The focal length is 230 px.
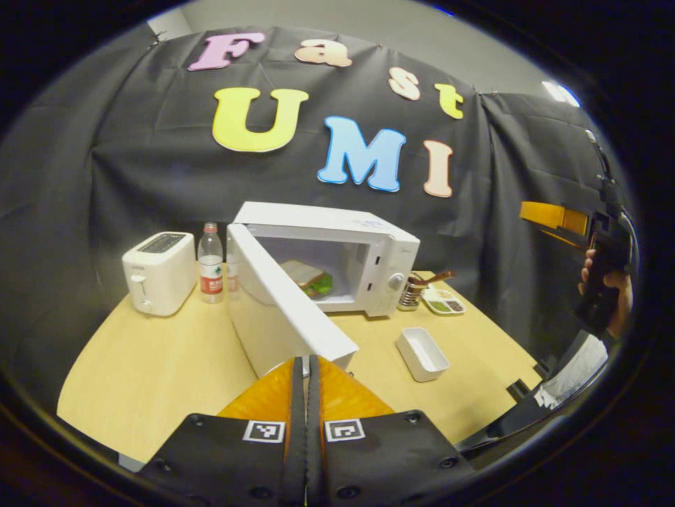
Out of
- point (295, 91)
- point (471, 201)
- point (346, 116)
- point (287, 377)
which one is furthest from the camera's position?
point (471, 201)

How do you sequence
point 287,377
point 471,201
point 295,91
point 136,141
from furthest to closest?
point 471,201 > point 295,91 > point 136,141 > point 287,377

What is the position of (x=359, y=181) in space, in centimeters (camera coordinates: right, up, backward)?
(9.8, 33.2, -87.5)

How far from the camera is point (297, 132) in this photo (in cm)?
71.3

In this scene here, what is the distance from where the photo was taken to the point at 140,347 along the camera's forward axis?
0.296 meters

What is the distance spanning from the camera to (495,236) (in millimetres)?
984

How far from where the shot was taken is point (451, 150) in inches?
36.38

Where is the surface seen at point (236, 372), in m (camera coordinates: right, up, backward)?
(-0.184, -0.262, -0.343)

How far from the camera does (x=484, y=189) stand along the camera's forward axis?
0.990 metres

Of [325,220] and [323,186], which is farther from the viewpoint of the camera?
[323,186]

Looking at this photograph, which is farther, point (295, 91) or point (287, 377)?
point (295, 91)

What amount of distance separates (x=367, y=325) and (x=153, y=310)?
56.7 cm

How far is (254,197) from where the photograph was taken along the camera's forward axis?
0.741 metres

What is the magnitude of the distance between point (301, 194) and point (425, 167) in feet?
1.957

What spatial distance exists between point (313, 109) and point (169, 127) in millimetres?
545

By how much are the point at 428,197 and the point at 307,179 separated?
1.874 feet

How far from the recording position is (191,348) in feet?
1.181

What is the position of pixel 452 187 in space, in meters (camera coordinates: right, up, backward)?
(0.592, 0.372, -0.990)

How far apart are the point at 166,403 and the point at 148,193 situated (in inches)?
29.75

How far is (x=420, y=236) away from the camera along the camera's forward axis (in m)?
1.020

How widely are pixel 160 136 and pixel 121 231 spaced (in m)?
0.436

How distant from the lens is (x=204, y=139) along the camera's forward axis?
23.18 inches

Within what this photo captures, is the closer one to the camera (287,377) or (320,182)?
(287,377)
